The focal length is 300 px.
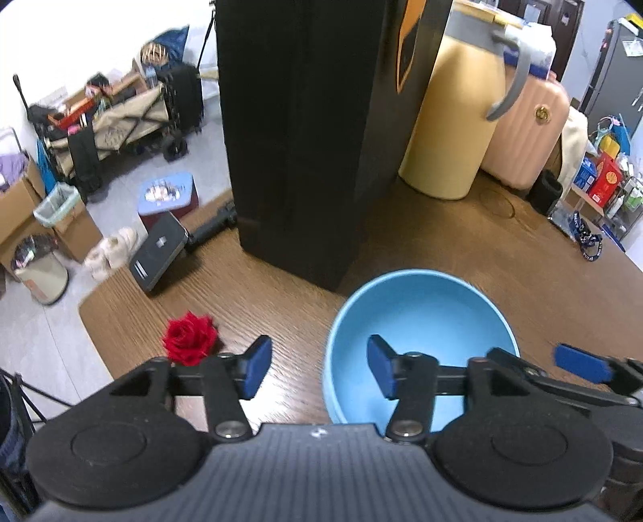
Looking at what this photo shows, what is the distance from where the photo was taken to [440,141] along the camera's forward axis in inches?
14.94

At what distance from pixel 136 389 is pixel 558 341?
45.9cm

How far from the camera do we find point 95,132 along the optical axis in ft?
3.809

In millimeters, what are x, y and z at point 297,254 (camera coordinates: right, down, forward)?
(-23, -13, 315)

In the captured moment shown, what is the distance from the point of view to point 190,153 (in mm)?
1707

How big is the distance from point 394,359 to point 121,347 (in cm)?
31.3

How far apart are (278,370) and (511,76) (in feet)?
1.823

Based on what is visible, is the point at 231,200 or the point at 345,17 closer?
the point at 345,17

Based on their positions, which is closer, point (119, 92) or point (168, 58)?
point (119, 92)

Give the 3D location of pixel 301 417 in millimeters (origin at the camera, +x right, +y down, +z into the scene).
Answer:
(-17, 141, 257)

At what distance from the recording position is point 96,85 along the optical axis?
1204 millimetres

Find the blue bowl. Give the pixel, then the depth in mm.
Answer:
(422, 321), 254 mm

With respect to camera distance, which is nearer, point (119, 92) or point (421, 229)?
point (421, 229)

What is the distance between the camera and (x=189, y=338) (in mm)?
258

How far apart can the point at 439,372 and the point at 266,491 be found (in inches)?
2.74

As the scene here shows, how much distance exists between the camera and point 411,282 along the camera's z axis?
23.1cm

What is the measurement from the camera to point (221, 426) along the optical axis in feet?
0.198

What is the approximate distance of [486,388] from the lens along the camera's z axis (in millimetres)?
73
